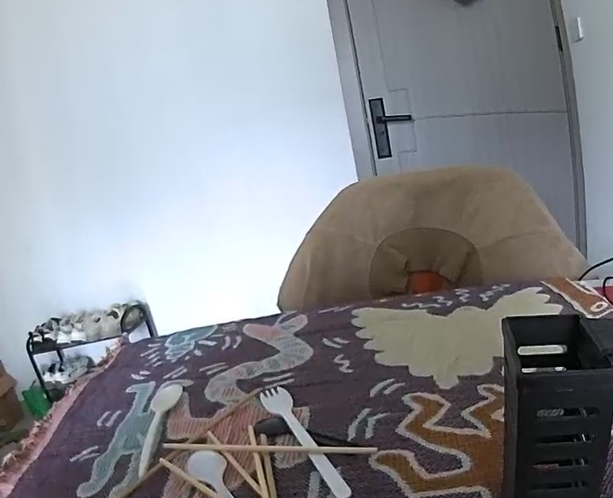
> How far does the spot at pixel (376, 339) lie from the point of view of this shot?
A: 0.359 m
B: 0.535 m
B
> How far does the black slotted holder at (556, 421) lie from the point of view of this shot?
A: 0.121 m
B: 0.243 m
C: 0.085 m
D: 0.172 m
D
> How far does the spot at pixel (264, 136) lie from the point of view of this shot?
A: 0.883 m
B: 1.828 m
B
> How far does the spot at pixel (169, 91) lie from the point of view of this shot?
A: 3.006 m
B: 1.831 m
B
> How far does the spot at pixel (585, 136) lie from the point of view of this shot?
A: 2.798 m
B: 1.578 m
B
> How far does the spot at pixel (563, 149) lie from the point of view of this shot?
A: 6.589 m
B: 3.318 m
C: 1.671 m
C
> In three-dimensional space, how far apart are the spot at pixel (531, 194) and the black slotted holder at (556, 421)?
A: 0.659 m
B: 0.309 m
A
